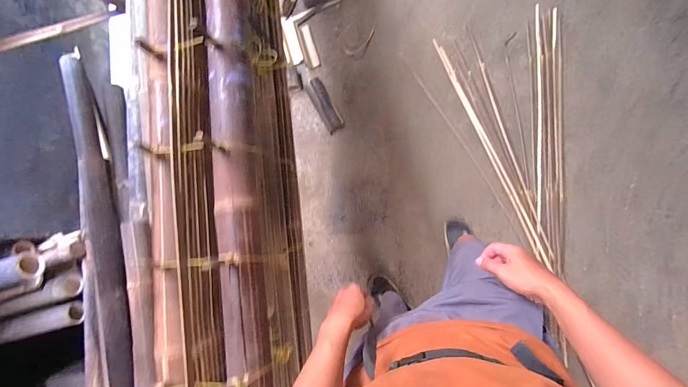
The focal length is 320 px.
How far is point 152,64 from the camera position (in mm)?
595

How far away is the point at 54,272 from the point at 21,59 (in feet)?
2.421

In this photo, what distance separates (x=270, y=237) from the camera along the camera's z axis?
906 millimetres

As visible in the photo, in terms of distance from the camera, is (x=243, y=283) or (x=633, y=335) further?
(x=633, y=335)

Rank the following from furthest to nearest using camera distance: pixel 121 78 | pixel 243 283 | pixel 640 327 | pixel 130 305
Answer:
pixel 121 78, pixel 640 327, pixel 130 305, pixel 243 283

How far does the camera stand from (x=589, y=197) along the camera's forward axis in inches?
51.66

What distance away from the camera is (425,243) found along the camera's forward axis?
1.409 metres

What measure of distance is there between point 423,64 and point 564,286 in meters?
1.234

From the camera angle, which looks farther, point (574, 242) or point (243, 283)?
point (574, 242)

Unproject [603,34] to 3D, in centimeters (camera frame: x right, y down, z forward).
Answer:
(109.0, -67.1, 136.2)

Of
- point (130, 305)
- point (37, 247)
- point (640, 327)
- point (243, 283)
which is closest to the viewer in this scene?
point (243, 283)

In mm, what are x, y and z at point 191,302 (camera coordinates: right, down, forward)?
(-244, 174, 518)

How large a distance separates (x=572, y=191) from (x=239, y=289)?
1379 mm

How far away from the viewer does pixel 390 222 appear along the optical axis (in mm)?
1451

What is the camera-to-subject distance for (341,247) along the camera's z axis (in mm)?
1475

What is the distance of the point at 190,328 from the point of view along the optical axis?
1.660ft

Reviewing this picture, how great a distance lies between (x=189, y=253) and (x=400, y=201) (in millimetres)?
1060

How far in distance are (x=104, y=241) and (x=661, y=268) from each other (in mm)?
2039

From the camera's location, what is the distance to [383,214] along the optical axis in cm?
145.7

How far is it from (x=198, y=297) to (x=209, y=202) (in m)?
0.167

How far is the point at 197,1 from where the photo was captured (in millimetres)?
629

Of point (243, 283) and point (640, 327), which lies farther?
point (640, 327)

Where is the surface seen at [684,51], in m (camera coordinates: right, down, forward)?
(1.324, -0.553, 1.260)
